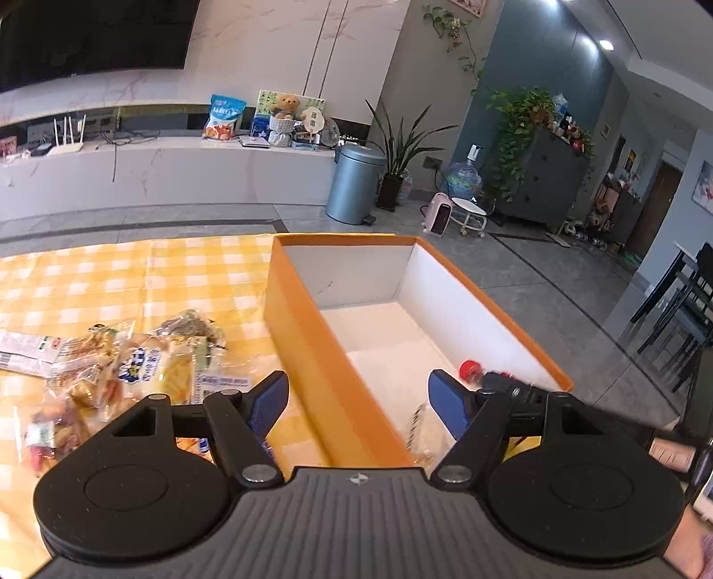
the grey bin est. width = 0.2 meters.
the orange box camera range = 0.5 meters.
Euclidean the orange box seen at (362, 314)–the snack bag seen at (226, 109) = 1.5 meters.
